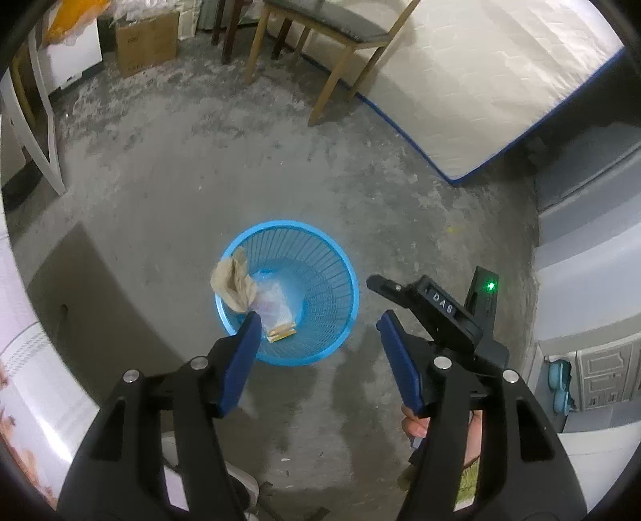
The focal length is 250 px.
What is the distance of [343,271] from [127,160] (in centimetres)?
73.9

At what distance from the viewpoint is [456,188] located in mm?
1102

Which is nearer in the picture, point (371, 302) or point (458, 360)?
point (458, 360)

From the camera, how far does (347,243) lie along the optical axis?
2.445ft

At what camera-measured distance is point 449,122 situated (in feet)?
2.856

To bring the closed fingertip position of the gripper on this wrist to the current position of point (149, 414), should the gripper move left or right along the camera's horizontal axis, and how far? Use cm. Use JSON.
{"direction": "left", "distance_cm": 5.7}

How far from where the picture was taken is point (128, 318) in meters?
0.454

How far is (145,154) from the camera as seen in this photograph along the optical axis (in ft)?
1.913

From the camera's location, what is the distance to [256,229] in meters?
0.422

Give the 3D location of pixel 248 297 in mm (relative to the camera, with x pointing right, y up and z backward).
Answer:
(-132, -75, -429)

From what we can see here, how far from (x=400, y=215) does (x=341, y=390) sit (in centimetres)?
63.1

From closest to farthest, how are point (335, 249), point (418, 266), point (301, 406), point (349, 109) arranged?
1. point (335, 249)
2. point (301, 406)
3. point (418, 266)
4. point (349, 109)

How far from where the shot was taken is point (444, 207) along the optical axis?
1.002m

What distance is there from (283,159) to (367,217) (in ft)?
1.112

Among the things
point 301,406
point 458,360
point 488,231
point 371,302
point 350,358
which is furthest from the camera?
point 488,231

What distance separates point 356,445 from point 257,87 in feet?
4.399

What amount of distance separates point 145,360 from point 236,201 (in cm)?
49.2

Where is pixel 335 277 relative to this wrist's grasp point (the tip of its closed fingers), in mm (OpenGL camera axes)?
(28, -8, -362)

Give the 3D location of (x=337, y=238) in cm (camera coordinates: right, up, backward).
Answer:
(4.7, 5.4, -73.7)

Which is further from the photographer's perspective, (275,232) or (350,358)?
(350,358)

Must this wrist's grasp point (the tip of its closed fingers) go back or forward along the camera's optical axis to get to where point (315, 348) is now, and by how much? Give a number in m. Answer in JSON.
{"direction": "forward", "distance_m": 0.283}

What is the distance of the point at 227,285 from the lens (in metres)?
0.377

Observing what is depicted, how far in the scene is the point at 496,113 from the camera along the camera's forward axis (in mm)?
700

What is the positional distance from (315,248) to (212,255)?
0.285m

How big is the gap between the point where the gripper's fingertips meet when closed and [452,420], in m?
0.088

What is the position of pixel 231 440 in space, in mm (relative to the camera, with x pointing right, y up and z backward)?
(-223, -456, -455)

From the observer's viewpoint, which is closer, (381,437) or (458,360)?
(458,360)
